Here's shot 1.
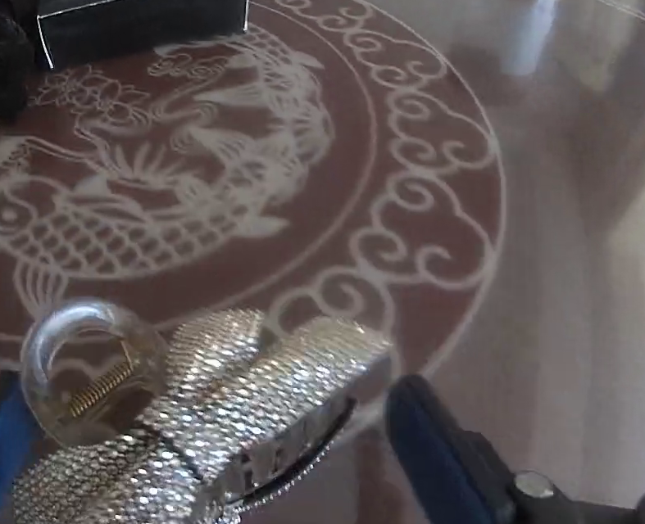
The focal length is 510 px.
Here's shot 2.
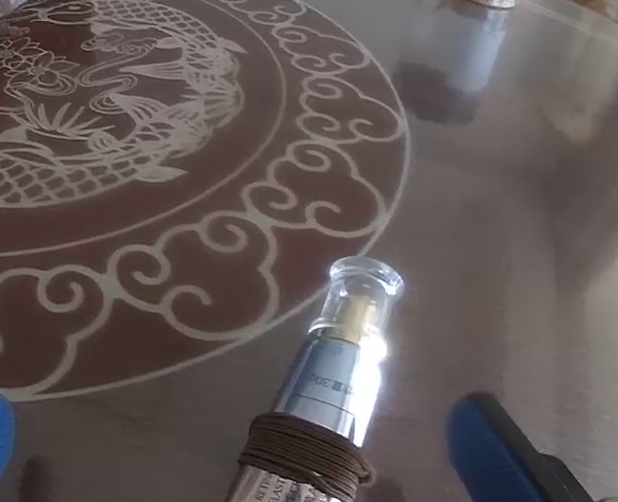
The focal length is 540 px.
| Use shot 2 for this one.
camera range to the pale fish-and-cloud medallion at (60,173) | 18cm |
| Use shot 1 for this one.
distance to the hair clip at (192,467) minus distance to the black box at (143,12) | -11cm |
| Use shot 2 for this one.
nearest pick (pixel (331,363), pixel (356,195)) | Pixel (331,363) |
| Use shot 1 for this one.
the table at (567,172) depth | 21cm |
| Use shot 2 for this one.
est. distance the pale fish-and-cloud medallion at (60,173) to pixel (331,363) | 12cm |
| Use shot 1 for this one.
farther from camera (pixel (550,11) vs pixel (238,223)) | Pixel (550,11) |
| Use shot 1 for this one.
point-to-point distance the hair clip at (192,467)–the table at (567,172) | 19cm |
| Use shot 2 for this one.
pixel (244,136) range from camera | 21cm |
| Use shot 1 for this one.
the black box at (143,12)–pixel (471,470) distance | 23cm |
